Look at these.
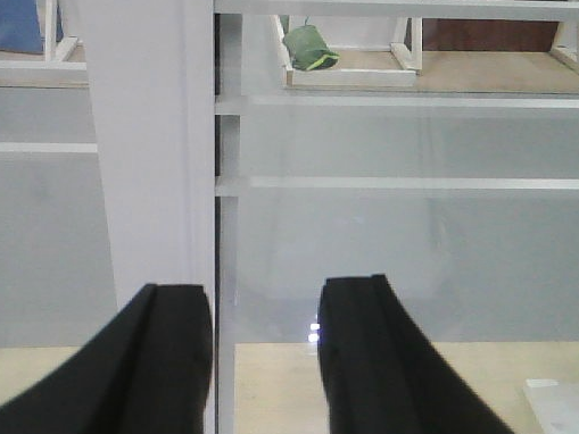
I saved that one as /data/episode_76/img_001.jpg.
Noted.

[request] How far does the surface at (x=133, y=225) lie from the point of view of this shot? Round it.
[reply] 17 in.
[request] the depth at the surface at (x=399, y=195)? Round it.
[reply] 18 in.
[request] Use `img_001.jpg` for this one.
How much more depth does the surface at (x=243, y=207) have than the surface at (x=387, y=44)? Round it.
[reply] 3 in.
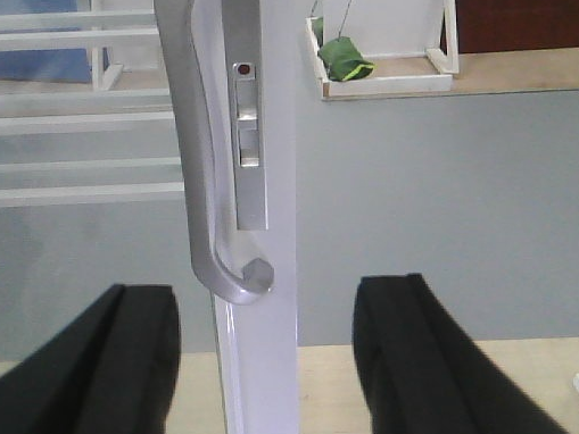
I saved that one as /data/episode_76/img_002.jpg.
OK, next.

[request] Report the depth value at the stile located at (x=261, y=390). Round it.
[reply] 25 in.
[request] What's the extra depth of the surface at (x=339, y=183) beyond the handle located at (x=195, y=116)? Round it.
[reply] 75 in.
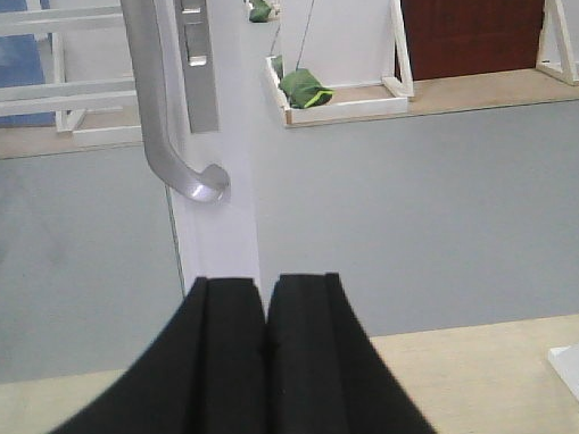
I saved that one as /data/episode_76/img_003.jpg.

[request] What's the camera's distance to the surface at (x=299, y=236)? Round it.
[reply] 82 in.
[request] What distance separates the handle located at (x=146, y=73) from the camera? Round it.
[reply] 17 in.
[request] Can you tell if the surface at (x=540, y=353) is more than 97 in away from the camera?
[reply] No.
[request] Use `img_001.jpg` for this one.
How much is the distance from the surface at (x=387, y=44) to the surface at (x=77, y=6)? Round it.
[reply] 8 in.
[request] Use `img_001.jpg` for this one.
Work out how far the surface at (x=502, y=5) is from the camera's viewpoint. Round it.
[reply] 14 in.
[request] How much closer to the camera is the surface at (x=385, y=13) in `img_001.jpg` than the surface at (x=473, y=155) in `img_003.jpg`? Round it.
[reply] 86 in.
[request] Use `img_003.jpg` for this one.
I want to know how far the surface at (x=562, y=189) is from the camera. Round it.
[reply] 87 in.
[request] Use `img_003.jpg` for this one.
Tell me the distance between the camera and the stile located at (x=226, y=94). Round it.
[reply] 19 in.
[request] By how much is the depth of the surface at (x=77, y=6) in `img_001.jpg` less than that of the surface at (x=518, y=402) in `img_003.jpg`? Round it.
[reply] 37 in.
